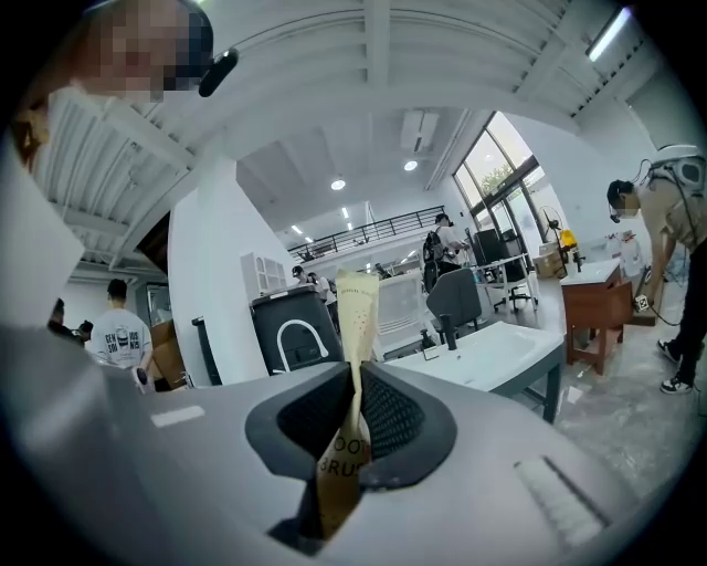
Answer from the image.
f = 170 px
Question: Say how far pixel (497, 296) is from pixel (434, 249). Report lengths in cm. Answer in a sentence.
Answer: A string stretched from pixel (497, 296) to pixel (434, 249) would measure 165.6 centimeters.

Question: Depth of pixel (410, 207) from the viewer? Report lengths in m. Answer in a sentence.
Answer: The depth of pixel (410, 207) is 6.335 meters.

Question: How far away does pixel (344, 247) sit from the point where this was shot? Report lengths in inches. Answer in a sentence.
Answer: Looking through the camera, pixel (344, 247) is about 268.0 inches away.

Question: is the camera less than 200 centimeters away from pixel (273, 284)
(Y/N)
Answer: N

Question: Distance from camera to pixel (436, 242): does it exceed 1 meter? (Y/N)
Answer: Y

